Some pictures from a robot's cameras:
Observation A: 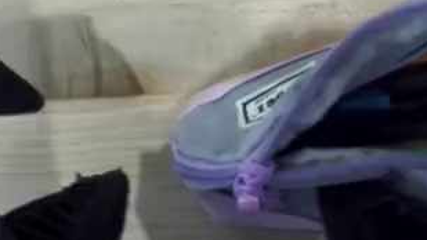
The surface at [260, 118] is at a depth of 22 cm.
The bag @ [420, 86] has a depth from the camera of 22 cm.
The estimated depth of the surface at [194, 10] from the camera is 28 cm.
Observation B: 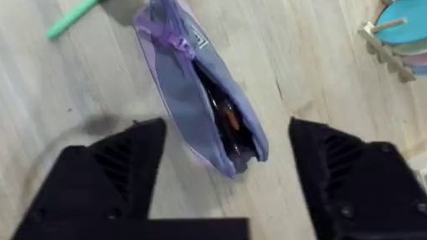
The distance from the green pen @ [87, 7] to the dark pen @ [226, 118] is 21 cm.
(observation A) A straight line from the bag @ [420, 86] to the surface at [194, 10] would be 12 cm long.
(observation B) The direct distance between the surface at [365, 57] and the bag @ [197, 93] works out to 30 cm.
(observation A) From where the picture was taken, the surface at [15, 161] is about 30 cm away.
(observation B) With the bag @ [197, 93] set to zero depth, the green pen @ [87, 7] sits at 5 cm.
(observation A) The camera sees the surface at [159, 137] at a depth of 28 cm.
